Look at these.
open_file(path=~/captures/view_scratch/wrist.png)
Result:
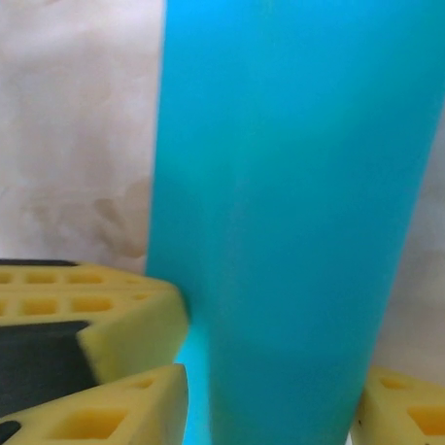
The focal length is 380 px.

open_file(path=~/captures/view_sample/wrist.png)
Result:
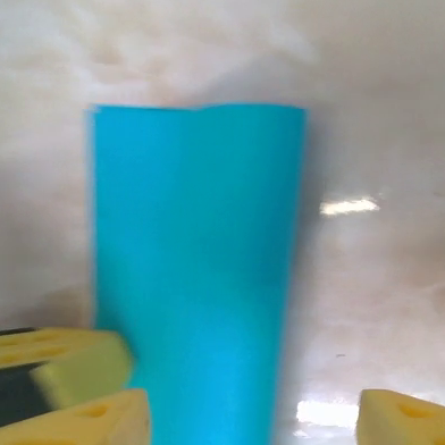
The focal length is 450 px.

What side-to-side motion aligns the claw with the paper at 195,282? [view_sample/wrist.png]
left: 19mm

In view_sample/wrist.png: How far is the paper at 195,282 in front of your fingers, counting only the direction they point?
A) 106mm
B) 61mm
B)

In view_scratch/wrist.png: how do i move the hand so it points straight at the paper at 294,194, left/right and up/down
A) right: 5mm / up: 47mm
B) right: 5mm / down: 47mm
A)

